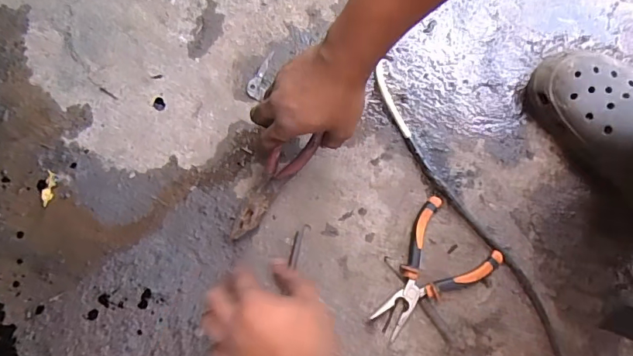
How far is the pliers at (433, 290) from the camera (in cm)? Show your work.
Edges: (434, 194), (390, 343)
True size parallel to the image plane: about 16.3 cm
Apparent size = sqrt((434 - 390)^2 + (343 - 194)^2) = 155 px
Focal length: about 460 px
Depth = focal length * true size / apparent size = 460 * 16.3 / 155 = 48.4 cm
